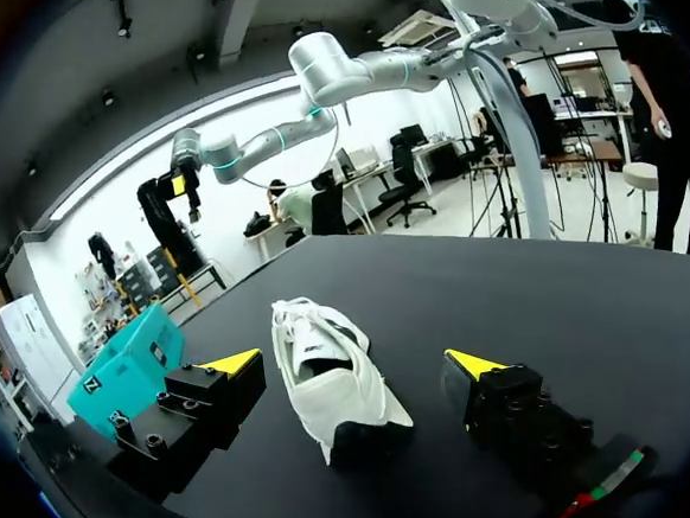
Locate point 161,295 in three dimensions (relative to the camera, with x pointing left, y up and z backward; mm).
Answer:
(2125, -419, -2311)

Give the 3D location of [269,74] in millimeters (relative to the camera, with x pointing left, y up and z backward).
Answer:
(1081, 2582, -2686)

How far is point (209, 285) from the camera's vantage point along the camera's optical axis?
2923 mm

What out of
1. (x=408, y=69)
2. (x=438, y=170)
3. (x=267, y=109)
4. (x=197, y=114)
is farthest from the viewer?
(x=438, y=170)

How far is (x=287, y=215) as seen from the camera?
2.600m

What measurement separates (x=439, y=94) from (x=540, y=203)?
486.8cm

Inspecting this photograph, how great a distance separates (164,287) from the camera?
91.43 inches

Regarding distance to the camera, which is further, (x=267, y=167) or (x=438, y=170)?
(x=438, y=170)

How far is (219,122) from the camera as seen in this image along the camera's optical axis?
278.4 centimetres

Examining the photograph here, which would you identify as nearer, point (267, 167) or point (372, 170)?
point (267, 167)

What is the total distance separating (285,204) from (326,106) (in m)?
2.095

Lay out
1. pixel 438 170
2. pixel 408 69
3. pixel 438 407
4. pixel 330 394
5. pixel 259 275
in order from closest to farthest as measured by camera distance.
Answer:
pixel 330 394
pixel 438 407
pixel 408 69
pixel 259 275
pixel 438 170

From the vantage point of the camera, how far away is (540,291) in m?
0.260

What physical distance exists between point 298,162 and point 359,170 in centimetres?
95.3

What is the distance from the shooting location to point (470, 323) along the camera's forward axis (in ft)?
0.939

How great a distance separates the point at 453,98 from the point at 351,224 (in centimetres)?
345.2

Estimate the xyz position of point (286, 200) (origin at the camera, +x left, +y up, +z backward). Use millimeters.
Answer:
(603, 593, -2470)

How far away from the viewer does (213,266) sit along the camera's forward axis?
2.738 meters

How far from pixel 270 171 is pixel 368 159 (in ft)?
5.310

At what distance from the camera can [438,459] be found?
6.05 inches

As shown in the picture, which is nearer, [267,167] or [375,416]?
[375,416]

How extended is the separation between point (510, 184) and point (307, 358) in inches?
57.46

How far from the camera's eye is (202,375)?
0.219 ft
